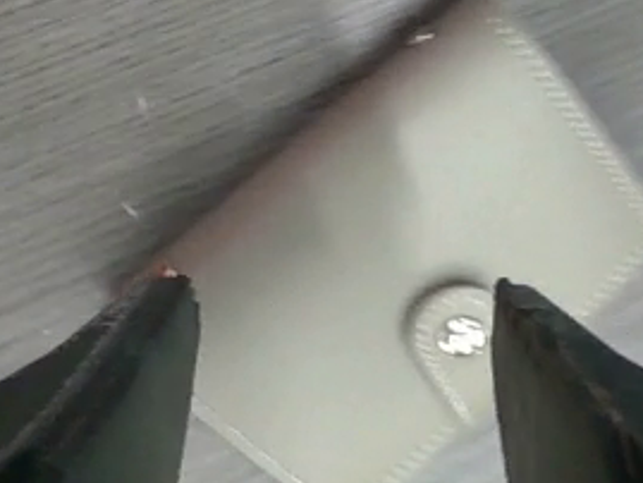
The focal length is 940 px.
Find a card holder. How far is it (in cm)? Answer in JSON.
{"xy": [462, 170], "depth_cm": 20.4}
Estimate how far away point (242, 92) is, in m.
0.198
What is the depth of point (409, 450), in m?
0.219
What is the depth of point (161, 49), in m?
0.191
